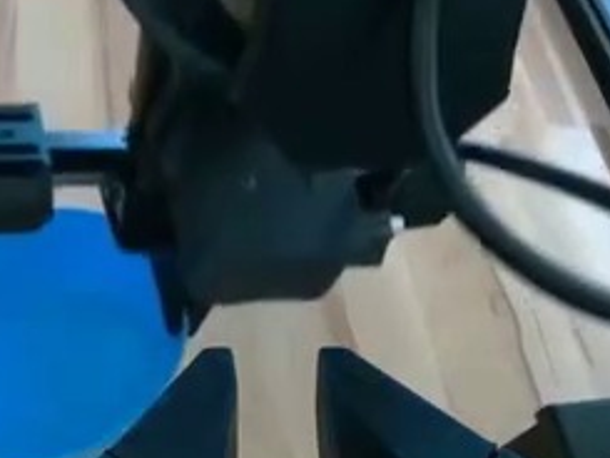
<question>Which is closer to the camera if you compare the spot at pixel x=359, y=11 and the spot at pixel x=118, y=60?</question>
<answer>The spot at pixel x=359, y=11.</answer>
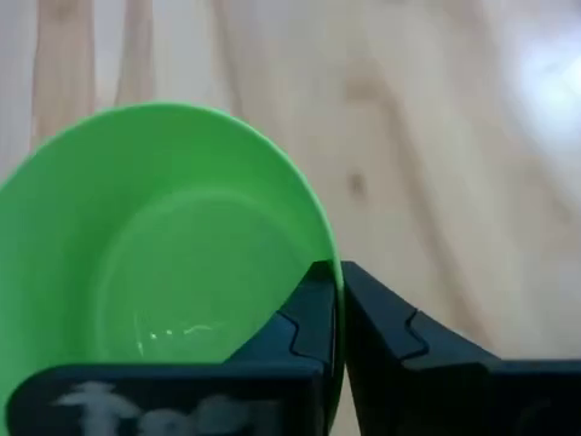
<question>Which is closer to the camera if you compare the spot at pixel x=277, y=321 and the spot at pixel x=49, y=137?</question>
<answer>The spot at pixel x=277, y=321.</answer>
